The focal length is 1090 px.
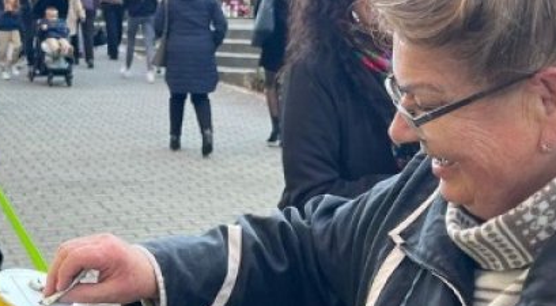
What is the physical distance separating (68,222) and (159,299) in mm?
6126

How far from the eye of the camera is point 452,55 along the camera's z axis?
164 centimetres

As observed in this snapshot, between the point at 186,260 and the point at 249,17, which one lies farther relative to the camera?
the point at 249,17

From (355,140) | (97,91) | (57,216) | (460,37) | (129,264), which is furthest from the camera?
(97,91)

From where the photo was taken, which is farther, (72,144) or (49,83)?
(49,83)

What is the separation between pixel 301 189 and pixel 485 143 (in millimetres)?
1614

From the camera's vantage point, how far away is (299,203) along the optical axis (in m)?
3.23

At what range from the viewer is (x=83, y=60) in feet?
64.8

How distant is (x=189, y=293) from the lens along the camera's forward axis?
2.06m

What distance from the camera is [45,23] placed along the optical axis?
51.0 ft

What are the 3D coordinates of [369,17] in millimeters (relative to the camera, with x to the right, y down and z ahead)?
(263, -398, 3227)

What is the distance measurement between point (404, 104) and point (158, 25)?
32.4 feet

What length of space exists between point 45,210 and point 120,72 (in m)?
9.84

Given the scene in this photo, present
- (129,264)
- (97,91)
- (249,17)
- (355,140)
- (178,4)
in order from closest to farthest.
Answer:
(129,264)
(355,140)
(178,4)
(97,91)
(249,17)

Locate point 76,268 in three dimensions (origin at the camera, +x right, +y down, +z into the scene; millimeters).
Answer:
(-351, 202, 1872)

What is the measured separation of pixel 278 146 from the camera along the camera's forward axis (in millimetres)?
11605

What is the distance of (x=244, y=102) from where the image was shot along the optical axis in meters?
15.4

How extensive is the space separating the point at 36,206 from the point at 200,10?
10.5 ft

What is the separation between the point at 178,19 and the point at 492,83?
30.5 feet

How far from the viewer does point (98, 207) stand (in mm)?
8560

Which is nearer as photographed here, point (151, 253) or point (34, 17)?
point (151, 253)

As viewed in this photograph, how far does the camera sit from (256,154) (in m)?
11.2

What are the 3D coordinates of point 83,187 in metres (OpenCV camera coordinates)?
(-1.69, 0.30, 9.33)
